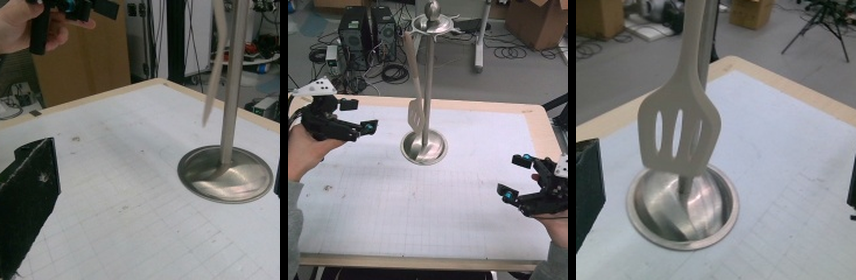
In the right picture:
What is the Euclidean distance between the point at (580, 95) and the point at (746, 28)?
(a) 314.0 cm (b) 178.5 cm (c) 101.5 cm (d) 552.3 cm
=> (b)
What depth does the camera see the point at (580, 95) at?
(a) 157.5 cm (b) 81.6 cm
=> (a)
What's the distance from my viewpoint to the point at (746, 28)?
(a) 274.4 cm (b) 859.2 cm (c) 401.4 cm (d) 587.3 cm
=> (a)
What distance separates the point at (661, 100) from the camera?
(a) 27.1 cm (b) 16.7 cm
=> (a)
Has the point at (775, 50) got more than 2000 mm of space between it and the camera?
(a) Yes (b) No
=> (a)
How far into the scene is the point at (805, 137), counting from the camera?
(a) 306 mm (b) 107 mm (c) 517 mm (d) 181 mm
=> (c)
